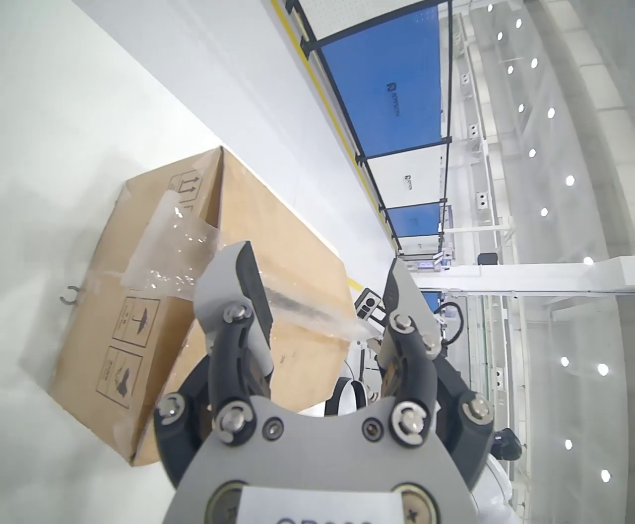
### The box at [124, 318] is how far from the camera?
6.8 in

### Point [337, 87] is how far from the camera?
86.7 in

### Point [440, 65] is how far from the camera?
74.2 in

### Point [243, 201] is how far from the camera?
8.3 in

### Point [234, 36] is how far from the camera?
47.8 in

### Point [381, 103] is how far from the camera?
90.8 in

